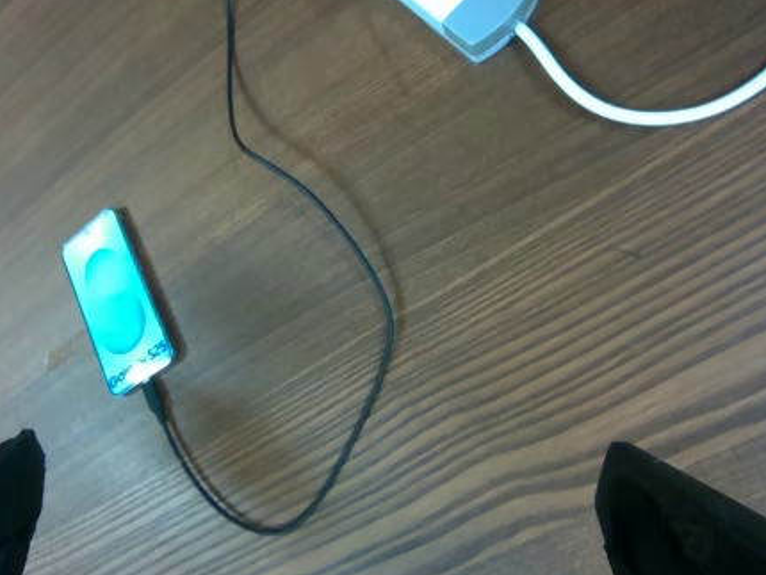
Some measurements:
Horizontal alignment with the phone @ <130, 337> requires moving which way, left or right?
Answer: Left
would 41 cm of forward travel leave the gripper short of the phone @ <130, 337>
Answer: No
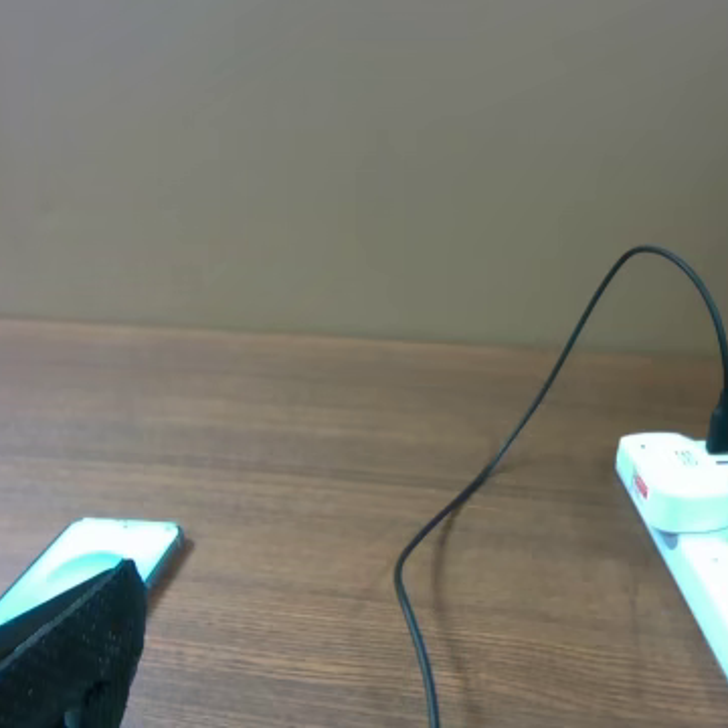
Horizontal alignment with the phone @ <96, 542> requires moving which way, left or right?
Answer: Left
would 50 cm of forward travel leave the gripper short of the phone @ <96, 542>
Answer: No
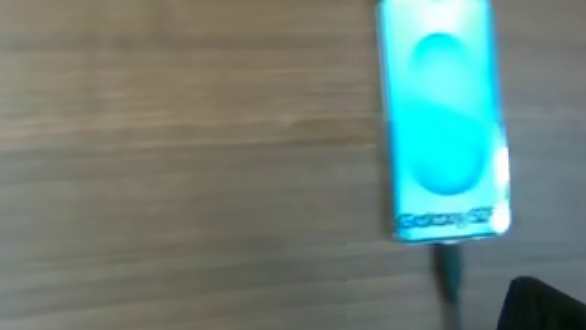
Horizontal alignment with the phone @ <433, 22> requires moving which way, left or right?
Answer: Right
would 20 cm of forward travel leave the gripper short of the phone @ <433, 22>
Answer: Yes
